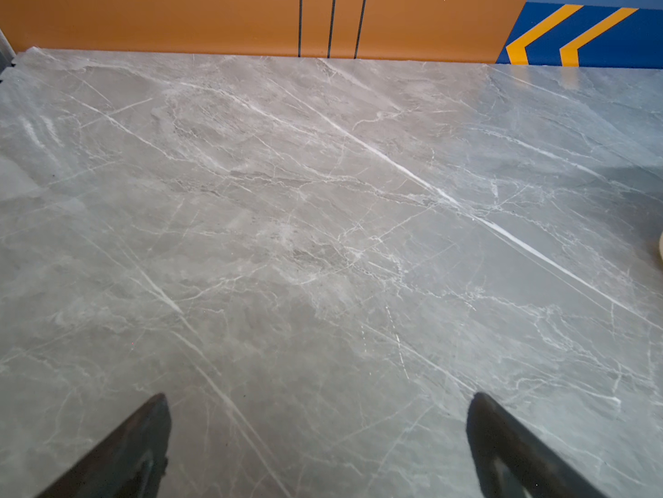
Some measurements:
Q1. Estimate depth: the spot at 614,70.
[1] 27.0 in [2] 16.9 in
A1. [2] 16.9 in

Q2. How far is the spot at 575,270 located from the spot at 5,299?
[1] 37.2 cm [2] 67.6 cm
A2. [1] 37.2 cm

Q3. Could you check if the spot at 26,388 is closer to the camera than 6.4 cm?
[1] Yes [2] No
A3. [2] No

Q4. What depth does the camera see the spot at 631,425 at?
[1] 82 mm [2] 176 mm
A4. [2] 176 mm

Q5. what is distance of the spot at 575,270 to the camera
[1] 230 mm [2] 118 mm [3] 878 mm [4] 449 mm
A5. [1] 230 mm

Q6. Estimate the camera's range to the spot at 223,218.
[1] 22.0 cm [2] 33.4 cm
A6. [1] 22.0 cm

